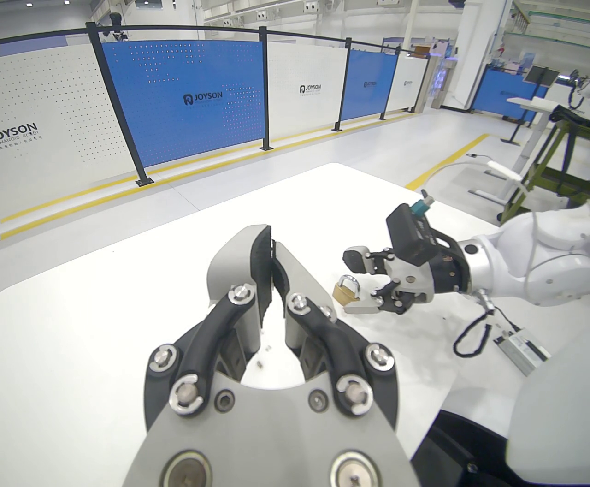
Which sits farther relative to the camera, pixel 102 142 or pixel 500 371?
pixel 102 142

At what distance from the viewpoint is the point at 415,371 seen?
29.0cm

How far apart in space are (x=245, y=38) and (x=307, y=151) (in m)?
1.27

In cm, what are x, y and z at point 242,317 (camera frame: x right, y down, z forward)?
(-1.4, 2.8, 8.5)

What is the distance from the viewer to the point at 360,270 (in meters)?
0.35

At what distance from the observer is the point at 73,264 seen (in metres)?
0.43

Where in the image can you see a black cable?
(484, 341)

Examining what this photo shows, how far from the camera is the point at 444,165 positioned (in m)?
2.55

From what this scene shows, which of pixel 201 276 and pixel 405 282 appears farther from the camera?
pixel 201 276

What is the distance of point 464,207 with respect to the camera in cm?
192.3

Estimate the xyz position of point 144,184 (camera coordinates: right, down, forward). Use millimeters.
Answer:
(-1222, -554, 1957)

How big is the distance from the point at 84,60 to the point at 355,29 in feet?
22.41

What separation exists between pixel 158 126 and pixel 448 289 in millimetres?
2321

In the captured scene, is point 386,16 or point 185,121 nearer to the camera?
point 185,121

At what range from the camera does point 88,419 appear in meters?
0.24

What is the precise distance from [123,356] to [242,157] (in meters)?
2.47

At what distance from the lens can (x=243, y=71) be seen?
2.11 meters

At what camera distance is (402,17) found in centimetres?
475.8
